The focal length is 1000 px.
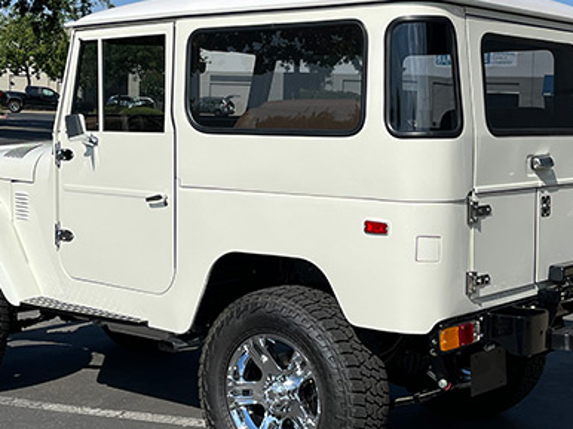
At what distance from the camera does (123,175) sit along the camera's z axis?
498 centimetres

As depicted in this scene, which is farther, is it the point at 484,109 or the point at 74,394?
the point at 74,394

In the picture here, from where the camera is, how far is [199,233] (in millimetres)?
4651

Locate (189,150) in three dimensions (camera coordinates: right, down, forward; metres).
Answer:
(-0.46, -0.30, 4.70)

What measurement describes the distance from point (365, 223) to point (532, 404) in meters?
2.31

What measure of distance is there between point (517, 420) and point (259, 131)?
2307 mm

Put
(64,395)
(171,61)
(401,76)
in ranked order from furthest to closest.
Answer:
(64,395) > (171,61) > (401,76)

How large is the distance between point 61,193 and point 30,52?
232 ft

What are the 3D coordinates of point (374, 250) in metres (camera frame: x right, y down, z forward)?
(0.36, 0.14, 4.08)

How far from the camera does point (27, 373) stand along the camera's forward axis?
20.6 feet

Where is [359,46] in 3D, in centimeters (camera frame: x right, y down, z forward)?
(31, -71, 420)

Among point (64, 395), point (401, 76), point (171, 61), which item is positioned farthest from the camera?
point (64, 395)

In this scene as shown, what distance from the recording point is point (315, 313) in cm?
420

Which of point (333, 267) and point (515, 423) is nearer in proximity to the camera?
point (333, 267)

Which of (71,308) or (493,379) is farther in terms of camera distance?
(71,308)

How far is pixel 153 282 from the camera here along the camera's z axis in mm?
4876

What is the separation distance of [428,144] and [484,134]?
0.39m

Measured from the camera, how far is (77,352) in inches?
269

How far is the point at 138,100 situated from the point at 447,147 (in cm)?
172

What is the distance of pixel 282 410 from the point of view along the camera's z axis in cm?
437

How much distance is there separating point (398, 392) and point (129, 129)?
2309 mm

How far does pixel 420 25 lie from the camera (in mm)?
4065

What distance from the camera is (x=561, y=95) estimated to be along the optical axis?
507 cm
